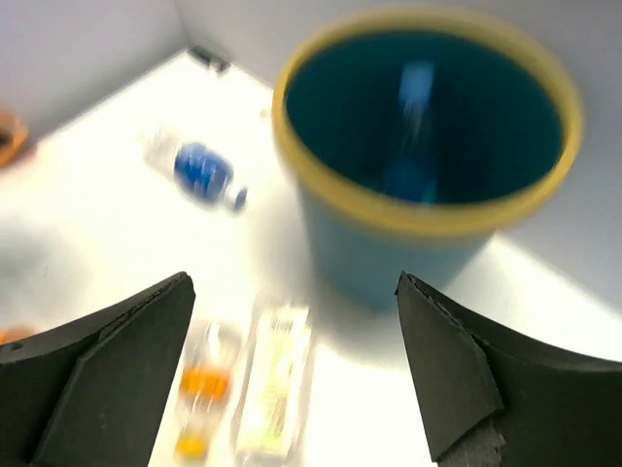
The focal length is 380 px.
Does the blue-capped bottle located at <195, 165> sit sideways between the blue-labelled bottle located at <409, 179> and the image's right edge?

no

Printed on a clear overhead transparency and flipped over, which side of the blue-capped bottle located at <195, 165> would the blue-labelled bottle located at <409, 179> show up on, right or left?

left

